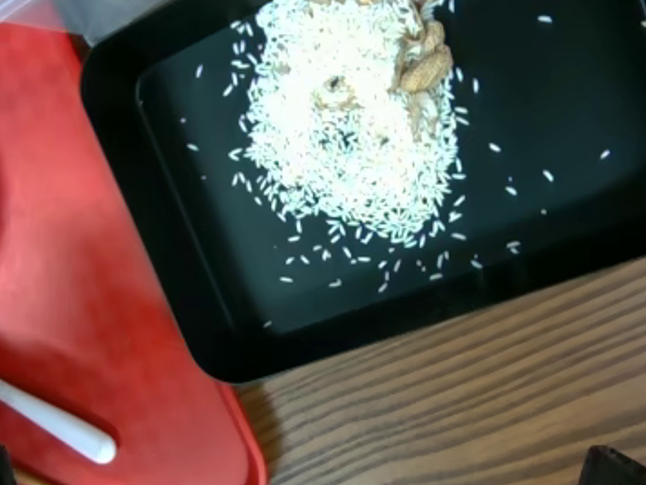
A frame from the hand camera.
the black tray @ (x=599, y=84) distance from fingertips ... 0.254 meters
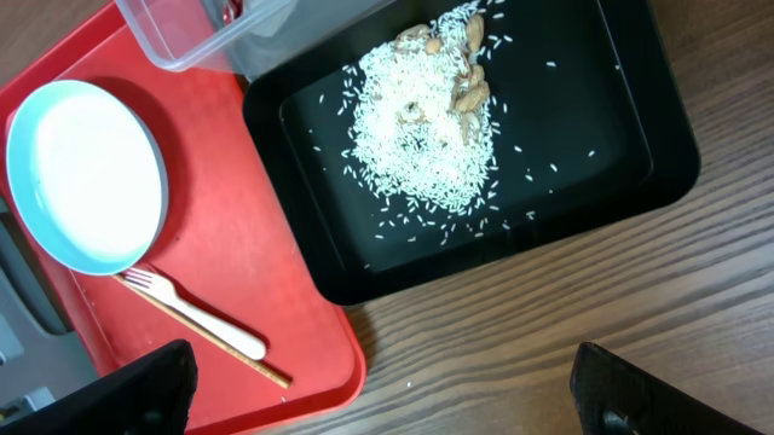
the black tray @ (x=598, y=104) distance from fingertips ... 0.257 meters
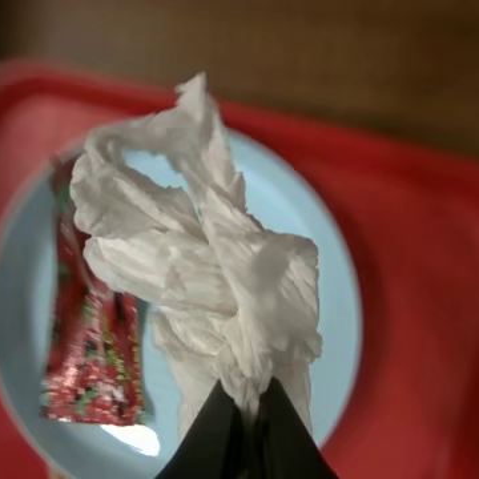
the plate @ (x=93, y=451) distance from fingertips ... 0.168 meters
